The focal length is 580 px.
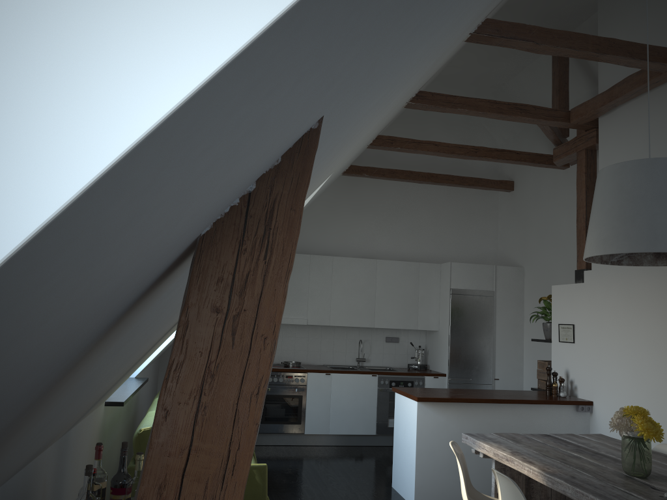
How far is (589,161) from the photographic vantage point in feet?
18.6

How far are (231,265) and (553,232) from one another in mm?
6942

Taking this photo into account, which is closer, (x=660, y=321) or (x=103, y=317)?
(x=103, y=317)

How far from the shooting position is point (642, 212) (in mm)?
2974

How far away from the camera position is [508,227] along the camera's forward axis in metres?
8.32

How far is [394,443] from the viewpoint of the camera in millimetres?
5469

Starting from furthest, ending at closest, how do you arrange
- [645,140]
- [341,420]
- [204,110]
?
[341,420], [645,140], [204,110]

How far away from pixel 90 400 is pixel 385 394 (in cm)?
548

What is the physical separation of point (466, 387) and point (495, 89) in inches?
158

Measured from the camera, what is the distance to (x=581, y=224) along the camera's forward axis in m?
5.65

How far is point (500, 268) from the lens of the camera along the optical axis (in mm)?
7734

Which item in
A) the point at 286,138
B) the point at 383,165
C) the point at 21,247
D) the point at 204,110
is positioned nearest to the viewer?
the point at 21,247

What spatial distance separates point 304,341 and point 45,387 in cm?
709

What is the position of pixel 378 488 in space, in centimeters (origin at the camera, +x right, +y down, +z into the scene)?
(41, 222, 537)

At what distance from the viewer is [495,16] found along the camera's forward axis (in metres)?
6.04

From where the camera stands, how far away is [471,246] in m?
8.49

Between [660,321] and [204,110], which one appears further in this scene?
[660,321]

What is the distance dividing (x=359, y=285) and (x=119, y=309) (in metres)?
6.84

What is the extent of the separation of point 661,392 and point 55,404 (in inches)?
181

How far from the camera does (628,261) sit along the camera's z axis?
11.6ft

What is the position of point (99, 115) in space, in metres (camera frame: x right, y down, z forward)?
(-0.13, -0.08, 0.32)

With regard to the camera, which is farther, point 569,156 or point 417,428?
point 569,156

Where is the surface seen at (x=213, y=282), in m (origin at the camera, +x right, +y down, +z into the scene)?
(-0.18, 0.05, 0.86)
